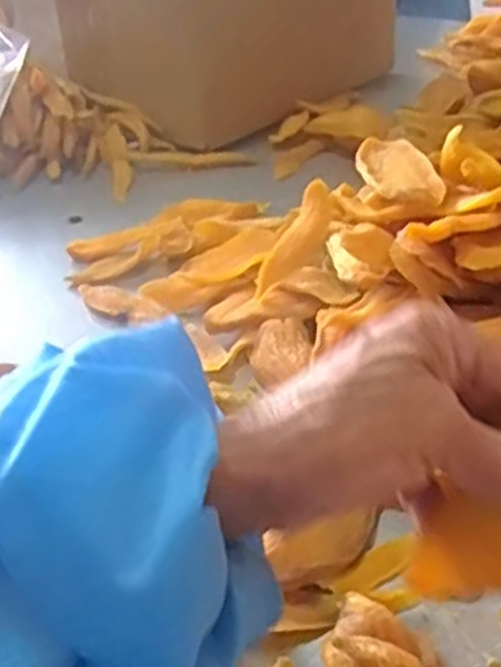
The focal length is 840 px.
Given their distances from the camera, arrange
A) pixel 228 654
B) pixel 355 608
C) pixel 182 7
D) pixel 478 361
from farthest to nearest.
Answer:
pixel 182 7 → pixel 355 608 → pixel 478 361 → pixel 228 654

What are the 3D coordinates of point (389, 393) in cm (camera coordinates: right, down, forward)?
(4.3, 1.9, 26.2)

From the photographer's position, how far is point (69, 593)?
231mm

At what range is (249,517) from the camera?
0.27 m

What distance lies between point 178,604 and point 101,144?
703 mm

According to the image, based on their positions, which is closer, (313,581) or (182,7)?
(313,581)

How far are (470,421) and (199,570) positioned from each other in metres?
0.10

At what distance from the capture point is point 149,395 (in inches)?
9.42

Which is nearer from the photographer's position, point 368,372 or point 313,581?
point 368,372

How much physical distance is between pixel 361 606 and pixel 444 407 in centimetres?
12.5

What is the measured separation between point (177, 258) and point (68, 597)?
1.494ft

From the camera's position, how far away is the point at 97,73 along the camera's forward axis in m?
0.94

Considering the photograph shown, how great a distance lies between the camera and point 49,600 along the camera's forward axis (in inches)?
9.22

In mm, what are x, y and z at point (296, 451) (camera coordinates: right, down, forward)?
(14, 36, 251)

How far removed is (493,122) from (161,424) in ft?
2.08

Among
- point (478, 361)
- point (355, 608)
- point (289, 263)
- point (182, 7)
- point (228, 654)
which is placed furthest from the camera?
point (182, 7)

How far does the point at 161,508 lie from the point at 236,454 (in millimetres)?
34

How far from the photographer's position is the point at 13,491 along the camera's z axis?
232 mm

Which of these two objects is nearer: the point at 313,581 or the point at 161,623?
the point at 161,623

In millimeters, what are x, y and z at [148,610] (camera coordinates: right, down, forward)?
(-28, 75, 225)

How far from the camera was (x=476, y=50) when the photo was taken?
1.11 m

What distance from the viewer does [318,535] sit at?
377mm

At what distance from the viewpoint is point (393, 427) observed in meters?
0.26
